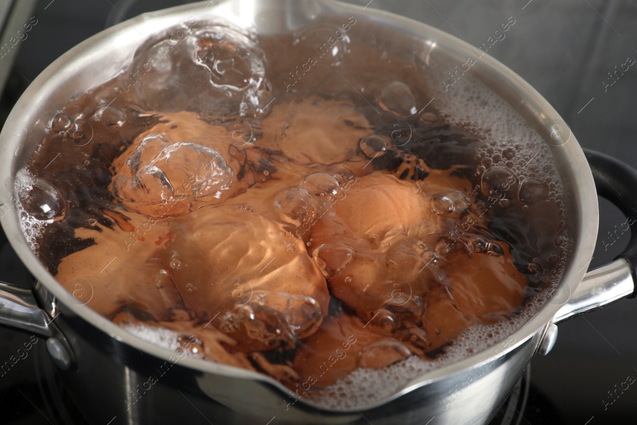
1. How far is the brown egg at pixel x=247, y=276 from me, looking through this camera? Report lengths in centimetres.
22.4
